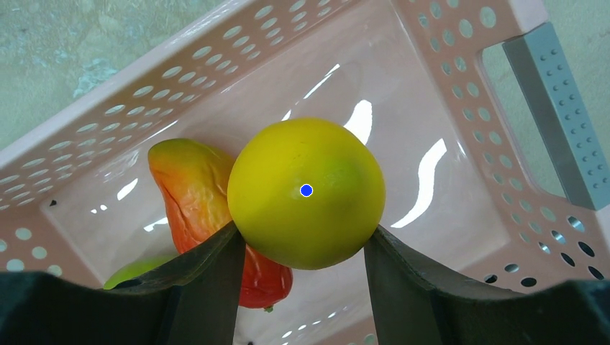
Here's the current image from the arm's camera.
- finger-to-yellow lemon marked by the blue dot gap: 1.8 inches.
